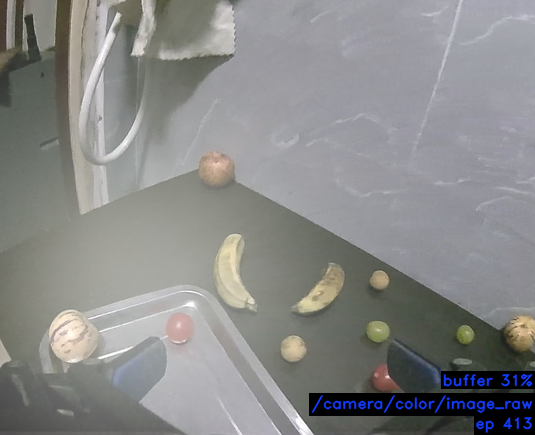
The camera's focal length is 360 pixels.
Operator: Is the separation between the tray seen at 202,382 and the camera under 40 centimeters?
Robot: yes
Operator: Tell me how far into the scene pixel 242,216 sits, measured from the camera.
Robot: 56.9 centimeters
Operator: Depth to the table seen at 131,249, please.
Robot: 45.5 centimeters
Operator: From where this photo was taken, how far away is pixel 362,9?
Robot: 41.3 centimeters
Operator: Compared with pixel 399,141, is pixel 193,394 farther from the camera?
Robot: no
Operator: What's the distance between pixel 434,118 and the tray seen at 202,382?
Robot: 42.0 centimeters
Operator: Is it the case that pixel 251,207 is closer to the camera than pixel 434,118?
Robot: no
